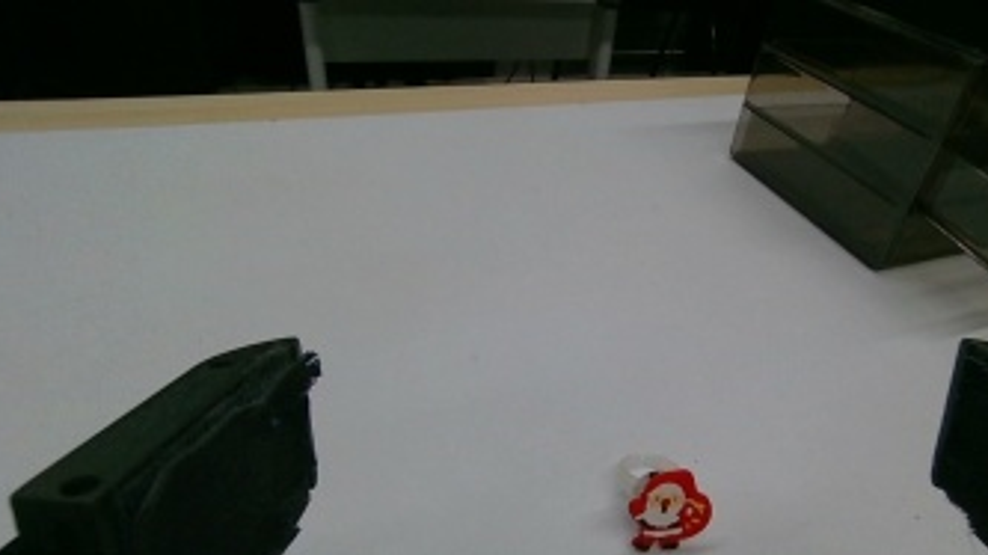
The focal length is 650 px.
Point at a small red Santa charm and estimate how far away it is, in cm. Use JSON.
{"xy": [672, 508], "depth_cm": 18.7}
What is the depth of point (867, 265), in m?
0.331
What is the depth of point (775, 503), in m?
0.212
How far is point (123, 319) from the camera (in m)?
0.234
